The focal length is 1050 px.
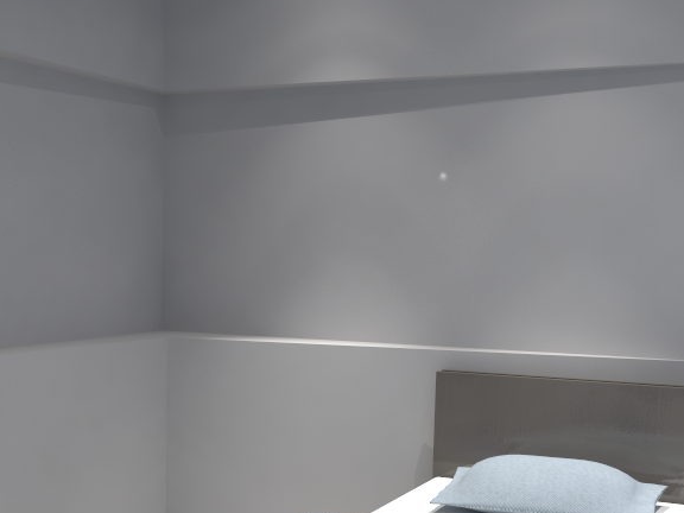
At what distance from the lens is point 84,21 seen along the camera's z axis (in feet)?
13.9

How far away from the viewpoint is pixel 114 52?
4432 millimetres

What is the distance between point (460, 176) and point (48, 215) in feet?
5.47

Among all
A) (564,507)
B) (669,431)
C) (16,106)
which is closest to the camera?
(564,507)

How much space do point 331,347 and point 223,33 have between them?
1.47 meters

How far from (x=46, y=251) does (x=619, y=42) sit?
237 cm

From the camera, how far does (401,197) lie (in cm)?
441

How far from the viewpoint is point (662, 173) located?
156 inches

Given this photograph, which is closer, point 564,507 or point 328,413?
point 564,507

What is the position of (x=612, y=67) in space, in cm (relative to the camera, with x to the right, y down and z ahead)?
(102, -72, 401)

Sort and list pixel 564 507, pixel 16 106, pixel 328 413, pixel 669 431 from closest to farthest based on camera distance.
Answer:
pixel 564 507
pixel 669 431
pixel 16 106
pixel 328 413

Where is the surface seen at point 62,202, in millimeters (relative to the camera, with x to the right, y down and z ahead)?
(-1139, -220, 4291)

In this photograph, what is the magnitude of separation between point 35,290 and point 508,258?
1.88m

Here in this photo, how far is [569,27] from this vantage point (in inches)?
159

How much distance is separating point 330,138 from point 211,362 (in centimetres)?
109

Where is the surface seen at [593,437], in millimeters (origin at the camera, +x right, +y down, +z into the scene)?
(917, 662, 3837)

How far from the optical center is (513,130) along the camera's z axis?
4200 millimetres

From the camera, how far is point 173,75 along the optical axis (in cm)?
476

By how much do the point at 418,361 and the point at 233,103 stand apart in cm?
147

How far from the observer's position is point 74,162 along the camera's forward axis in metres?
4.35

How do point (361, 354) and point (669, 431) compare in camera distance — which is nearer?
point (669, 431)

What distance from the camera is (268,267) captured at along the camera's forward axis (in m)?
4.68

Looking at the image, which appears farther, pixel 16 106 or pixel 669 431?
pixel 16 106
